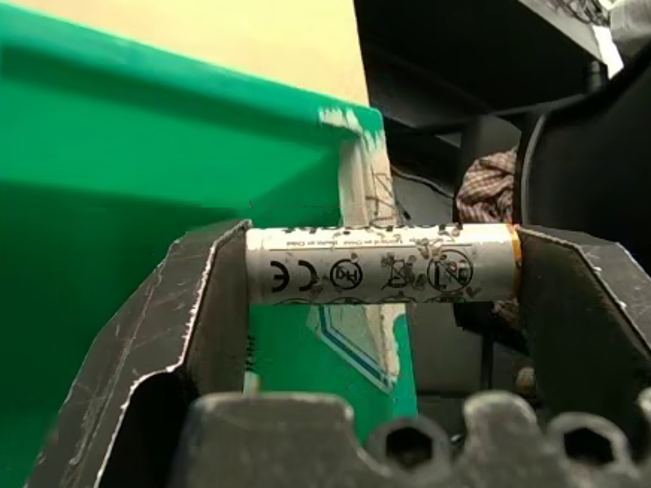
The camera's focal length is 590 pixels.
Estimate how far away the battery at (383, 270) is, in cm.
10.5
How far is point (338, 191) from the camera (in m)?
0.204
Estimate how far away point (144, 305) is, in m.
0.069
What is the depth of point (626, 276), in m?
0.073
